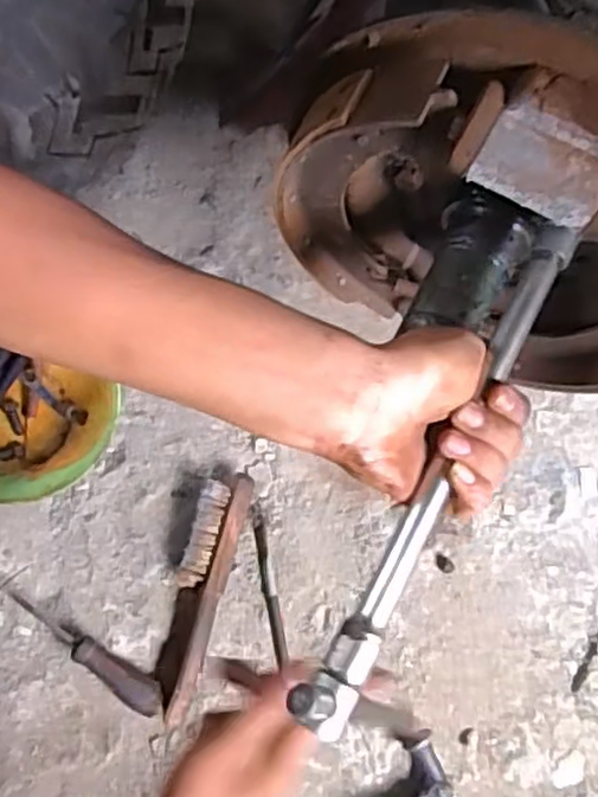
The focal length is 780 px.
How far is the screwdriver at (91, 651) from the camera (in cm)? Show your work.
Opposite edges: (13, 590), (159, 714)
Real size across the view ≈ 18.2 cm
Size in pixels = √((159 - 13)² + (714 - 590)²) = 192 px
Distance from the camera = focal length · real size / size in pixels = 780 · 18.2 / 192 = 73.9 cm
